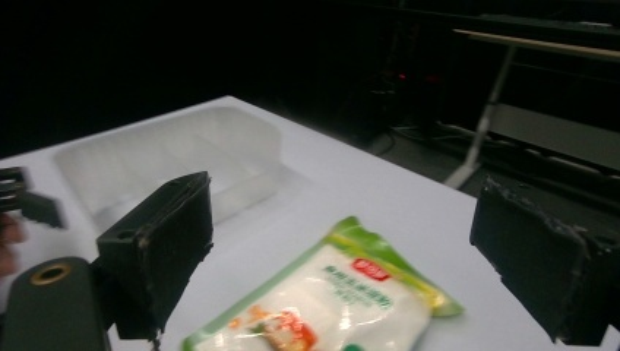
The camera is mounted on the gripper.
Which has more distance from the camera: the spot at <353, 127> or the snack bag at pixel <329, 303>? spot at <353, 127>
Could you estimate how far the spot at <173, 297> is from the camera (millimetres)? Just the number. 75
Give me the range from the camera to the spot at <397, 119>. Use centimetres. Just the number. 220.3
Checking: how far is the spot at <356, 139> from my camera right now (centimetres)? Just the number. 199.6
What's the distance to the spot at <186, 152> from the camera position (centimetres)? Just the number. 46.1
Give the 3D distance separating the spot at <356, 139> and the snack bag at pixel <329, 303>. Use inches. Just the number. 69.9
